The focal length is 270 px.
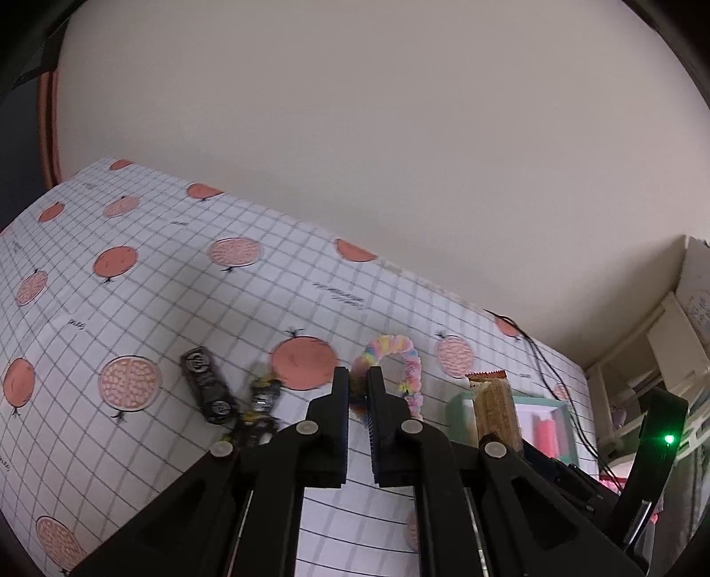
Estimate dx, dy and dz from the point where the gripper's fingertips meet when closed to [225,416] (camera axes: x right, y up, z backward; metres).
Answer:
(-0.107, -0.058, -0.066)

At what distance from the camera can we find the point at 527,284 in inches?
16.68

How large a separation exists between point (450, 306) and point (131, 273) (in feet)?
1.495

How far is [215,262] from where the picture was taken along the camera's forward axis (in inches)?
12.32

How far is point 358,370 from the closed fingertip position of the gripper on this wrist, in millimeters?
4

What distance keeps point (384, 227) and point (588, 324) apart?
488mm

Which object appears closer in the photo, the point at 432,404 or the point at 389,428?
the point at 389,428

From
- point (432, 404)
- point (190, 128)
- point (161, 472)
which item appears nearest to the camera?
point (161, 472)

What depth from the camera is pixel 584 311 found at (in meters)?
0.414

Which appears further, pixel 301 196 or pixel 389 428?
pixel 301 196

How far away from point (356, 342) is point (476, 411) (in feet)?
0.505

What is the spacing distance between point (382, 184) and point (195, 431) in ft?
1.276

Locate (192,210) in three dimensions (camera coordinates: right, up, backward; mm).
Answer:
(-256, 151, -360)

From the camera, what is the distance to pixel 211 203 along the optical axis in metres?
0.385

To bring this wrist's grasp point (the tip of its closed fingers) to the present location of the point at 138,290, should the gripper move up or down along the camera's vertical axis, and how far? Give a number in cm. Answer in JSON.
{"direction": "up", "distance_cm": 5.2}

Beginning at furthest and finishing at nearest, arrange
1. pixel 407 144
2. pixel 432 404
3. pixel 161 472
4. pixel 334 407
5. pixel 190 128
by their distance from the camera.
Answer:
pixel 190 128, pixel 407 144, pixel 432 404, pixel 161 472, pixel 334 407

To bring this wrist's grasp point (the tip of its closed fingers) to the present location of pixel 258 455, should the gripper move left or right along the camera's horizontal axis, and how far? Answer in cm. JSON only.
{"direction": "left", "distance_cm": 2.6}

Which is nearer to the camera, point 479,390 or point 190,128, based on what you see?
point 479,390

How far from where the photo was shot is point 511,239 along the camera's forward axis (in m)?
0.381

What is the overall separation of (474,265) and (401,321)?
0.605 ft

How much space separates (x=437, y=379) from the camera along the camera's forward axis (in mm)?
311

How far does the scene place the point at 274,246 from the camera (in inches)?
14.38

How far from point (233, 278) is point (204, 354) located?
0.408 feet

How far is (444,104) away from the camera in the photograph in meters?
0.283

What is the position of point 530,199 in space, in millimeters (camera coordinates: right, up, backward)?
(268, 162, -329)

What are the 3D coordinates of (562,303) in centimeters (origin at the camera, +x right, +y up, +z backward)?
(40.9, 0.4, -42.2)

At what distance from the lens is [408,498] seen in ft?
0.681
